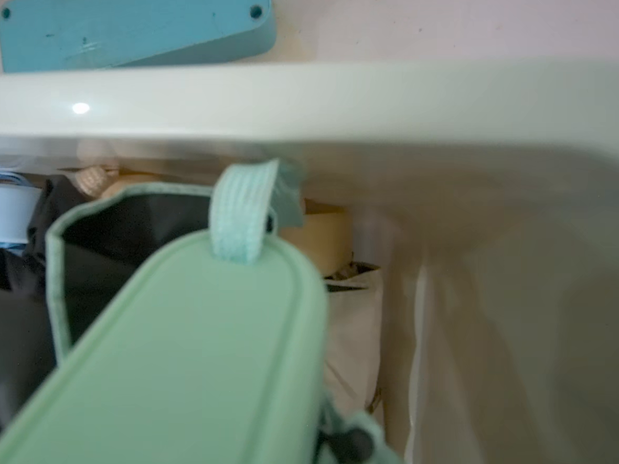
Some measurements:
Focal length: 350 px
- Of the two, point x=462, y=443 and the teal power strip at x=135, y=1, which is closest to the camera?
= point x=462, y=443
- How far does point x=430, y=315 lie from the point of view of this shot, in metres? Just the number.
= 0.16
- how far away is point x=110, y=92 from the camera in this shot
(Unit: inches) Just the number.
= 2
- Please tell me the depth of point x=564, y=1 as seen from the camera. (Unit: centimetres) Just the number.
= 20
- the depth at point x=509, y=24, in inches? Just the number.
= 8
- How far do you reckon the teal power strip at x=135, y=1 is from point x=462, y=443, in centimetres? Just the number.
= 23
